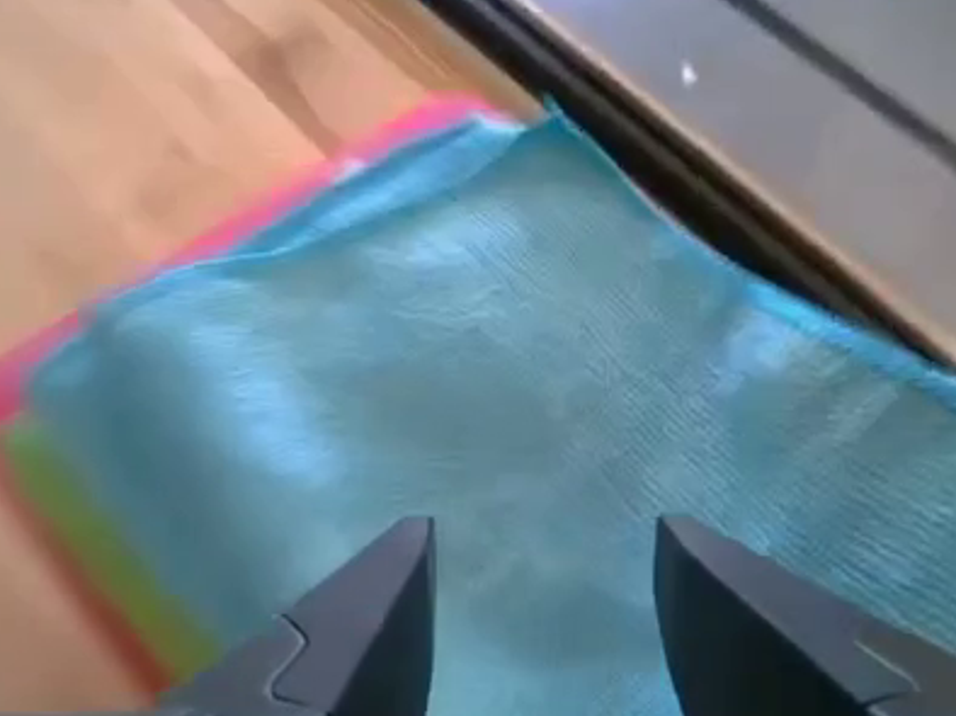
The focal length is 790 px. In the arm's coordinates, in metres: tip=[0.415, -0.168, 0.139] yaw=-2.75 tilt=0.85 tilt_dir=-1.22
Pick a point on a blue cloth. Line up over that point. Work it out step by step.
Blue cloth: at (479, 353)
Where the gripper would land: (513, 639)
Error right in the picture ≈ -0.008 m
Error up in the picture ≈ 0.065 m
Picture right, in the arm's axes = (cos(yaw), sin(yaw)) = (cos(-2.75), sin(-2.75)) = (-0.924, -0.382)
Picture up, in the arm's axes = (-sin(yaw), cos(yaw)) = (0.382, -0.924)
Move = error right · picture right + error up · picture up = -0.008 · (-0.924, -0.382) + 0.065 · (0.382, -0.924) = (0.032, -0.057) m
Goal = tip + move = (0.415, -0.168) + (0.032, -0.057) = (0.447, -0.225) m
Distance to move = √(0.032² + (-0.057)²) = 0.065 m
Lined up to begin with (within 0.02 m)? 0.065 ≥ 0.02, so no
